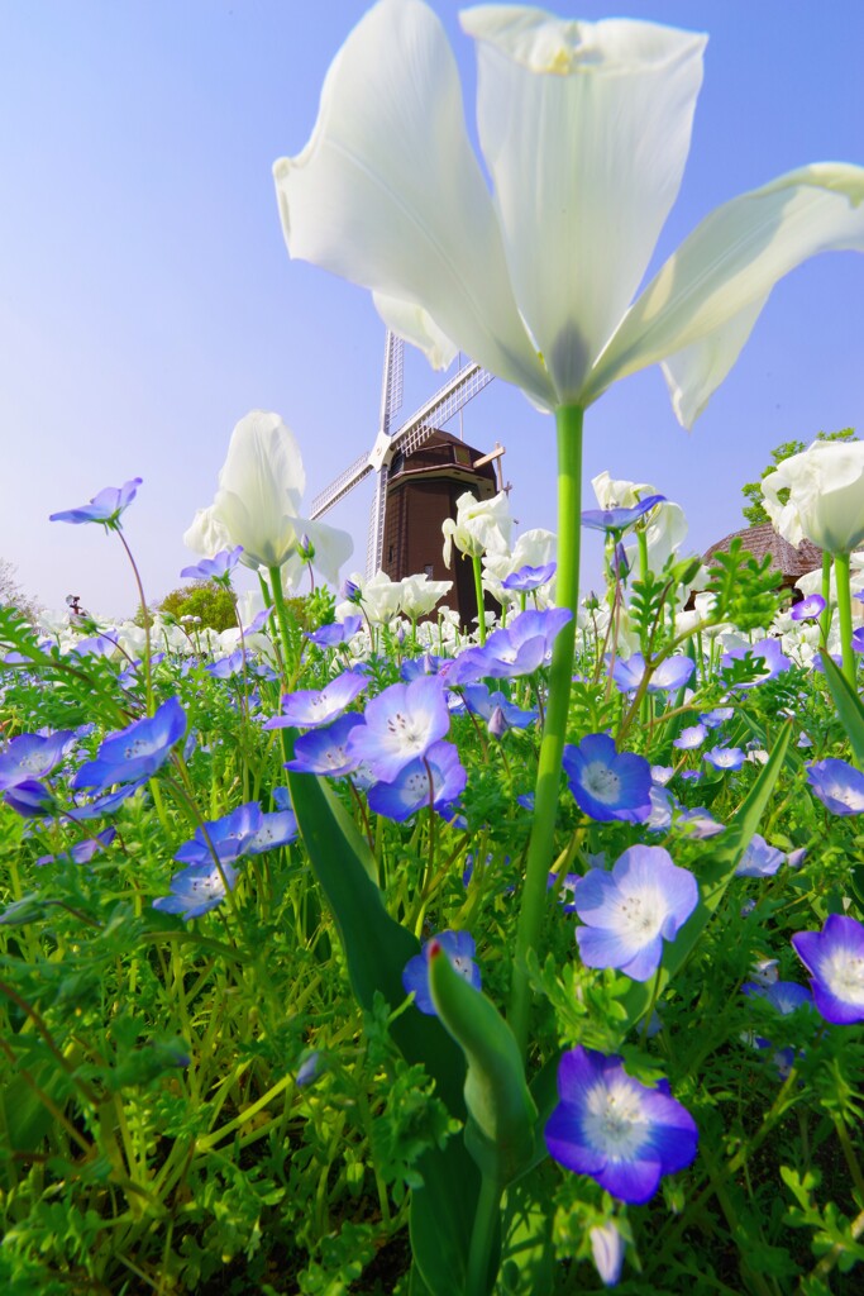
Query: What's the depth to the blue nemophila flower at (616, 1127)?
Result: 167 millimetres
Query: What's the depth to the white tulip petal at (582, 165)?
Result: 194 millimetres
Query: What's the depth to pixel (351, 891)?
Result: 203 millimetres
